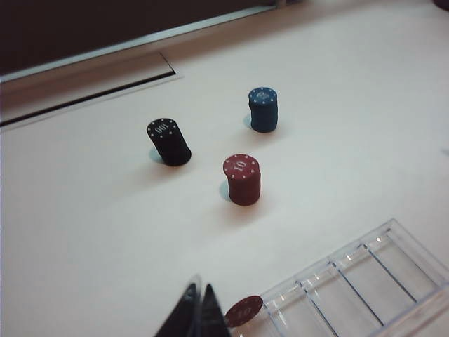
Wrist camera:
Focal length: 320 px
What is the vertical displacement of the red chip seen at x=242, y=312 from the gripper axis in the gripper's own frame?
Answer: Down: 163 millimeters
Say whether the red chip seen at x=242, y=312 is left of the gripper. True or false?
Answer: False
